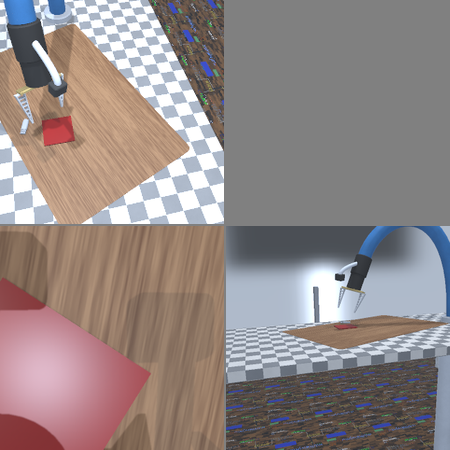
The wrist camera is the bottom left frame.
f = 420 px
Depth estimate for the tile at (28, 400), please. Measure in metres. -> Around 0.170 metres
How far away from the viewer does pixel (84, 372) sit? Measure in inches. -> Around 6.9 inches
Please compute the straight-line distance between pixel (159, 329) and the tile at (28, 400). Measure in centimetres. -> Around 6.4 centimetres
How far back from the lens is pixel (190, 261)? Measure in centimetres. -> Around 18.6 centimetres
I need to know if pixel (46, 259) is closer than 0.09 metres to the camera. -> Nope
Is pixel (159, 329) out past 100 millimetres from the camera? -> Yep
